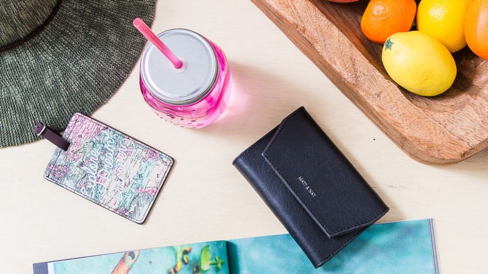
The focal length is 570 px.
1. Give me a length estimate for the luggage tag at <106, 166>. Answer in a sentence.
That's around 5.7 inches.
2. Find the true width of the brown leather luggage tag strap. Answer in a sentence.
It's about 0.4 inches across.
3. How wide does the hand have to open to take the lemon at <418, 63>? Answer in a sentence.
I'd estimate 2.1 inches.
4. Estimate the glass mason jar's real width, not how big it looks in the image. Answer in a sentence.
It measures about 3.2 inches.
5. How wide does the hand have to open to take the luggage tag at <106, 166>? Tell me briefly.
Somewhere near 3.0 inches.
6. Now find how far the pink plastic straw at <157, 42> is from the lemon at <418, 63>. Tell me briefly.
Looks like 9.3 inches.
